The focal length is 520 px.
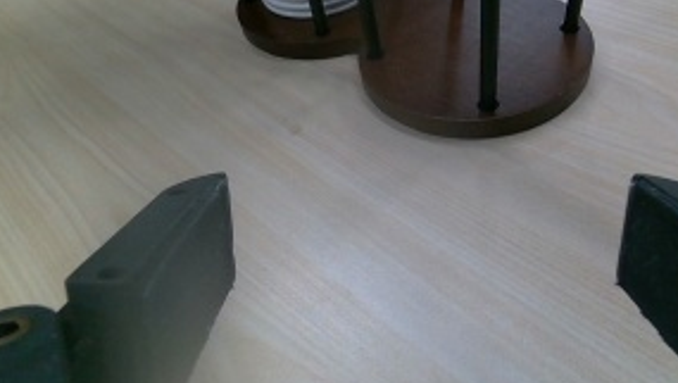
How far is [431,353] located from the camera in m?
0.157

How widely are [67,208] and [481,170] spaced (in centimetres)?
17.7

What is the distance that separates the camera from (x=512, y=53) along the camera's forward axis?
0.223 meters

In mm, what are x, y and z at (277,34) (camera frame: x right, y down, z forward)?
(-32, -83, 272)

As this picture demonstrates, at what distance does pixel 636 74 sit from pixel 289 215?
16.2 centimetres

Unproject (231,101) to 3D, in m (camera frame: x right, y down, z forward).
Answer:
(-0.053, -0.045, 0.260)

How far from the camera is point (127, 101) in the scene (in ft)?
0.916

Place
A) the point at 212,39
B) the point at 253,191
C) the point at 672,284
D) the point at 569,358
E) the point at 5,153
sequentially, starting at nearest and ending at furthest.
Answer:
the point at 672,284
the point at 569,358
the point at 253,191
the point at 5,153
the point at 212,39

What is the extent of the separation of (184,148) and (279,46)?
0.241 ft

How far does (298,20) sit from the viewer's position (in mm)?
276

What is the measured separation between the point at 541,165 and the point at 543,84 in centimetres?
3.7

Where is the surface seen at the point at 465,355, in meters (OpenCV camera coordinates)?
(0.038, 0.049, 0.154)

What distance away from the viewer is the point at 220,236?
94 millimetres

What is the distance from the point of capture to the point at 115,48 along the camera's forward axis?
31.8 centimetres

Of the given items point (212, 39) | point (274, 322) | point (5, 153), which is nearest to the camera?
point (274, 322)

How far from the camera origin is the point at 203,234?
8.6 cm

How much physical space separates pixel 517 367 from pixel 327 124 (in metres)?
0.131

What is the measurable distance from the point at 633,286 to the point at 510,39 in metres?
0.164

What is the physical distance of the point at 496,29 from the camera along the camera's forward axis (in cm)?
17.3

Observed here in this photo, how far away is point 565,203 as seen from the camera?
18.1 cm

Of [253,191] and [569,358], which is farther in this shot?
[253,191]

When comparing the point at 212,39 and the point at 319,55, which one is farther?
the point at 212,39
